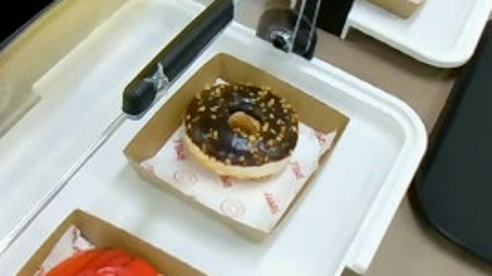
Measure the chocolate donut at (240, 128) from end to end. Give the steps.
Actual span ≈ 8.9 cm
Opposite edges: (185, 127), (297, 135)
Span in the image = √((297 - 185)² + (135 - 127)²) = 112 px
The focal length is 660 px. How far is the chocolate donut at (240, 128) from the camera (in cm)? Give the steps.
Depth = focal length · actual span / span in the image = 660 · 8.9 / 112 = 52.4 cm
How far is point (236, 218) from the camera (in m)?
0.503
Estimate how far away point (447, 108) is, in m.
0.612
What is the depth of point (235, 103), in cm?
53.8
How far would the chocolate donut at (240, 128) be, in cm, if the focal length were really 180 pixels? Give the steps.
Depth = focal length · actual span / span in the image = 180 · 8.9 / 112 = 14.3 cm
